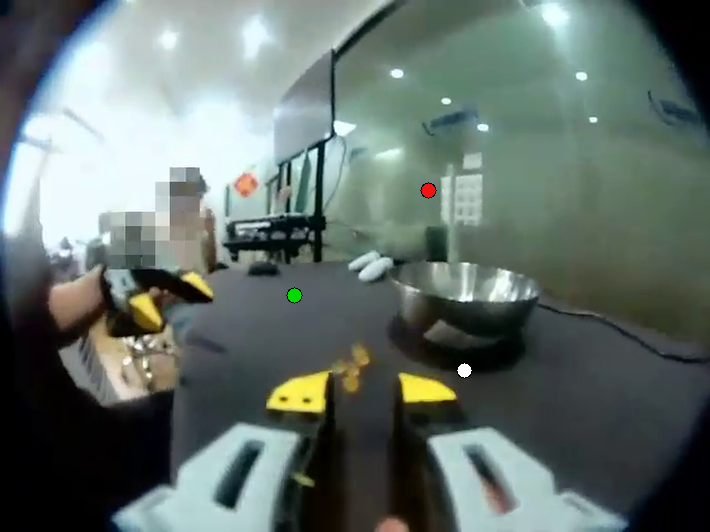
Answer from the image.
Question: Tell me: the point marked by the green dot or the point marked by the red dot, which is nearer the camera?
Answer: the point marked by the green dot

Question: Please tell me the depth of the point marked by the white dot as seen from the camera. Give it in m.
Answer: 0.23 metres

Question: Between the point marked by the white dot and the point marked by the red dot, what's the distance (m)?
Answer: 0.70 metres

